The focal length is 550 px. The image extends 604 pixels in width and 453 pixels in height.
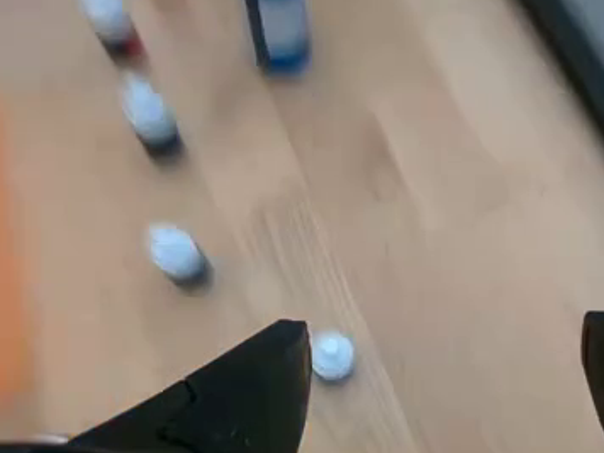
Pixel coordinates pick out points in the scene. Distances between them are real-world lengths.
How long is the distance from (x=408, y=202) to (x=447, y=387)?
0.091 meters

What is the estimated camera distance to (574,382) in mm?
230

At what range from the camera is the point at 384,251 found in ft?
0.855

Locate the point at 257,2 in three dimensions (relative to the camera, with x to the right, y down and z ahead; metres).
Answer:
(-0.019, -0.099, 0.252)

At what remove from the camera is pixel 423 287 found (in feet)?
0.829

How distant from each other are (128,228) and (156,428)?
22.2 cm

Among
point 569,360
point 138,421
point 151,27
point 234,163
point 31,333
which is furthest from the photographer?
point 151,27

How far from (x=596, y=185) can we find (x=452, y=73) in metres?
0.099

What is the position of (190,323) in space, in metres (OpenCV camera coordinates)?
(-0.048, 0.043, 0.255)

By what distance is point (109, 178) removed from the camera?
0.286 m

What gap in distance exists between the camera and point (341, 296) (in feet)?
0.834

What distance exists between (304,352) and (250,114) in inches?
8.48

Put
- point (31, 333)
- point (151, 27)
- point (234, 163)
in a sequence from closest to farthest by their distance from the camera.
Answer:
1. point (31, 333)
2. point (234, 163)
3. point (151, 27)

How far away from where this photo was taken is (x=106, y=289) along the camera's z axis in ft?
0.866

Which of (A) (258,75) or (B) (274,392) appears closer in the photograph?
(B) (274,392)

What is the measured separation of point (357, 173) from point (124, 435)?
22.6 centimetres

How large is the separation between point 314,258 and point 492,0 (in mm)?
191

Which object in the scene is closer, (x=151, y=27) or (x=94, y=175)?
(x=94, y=175)

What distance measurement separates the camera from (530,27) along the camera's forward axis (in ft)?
1.004

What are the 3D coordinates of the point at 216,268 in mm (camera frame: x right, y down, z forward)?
(-38, 20, 264)

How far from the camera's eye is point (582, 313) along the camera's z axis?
0.241 metres

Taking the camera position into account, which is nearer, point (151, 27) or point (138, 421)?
point (138, 421)

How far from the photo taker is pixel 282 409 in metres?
0.085
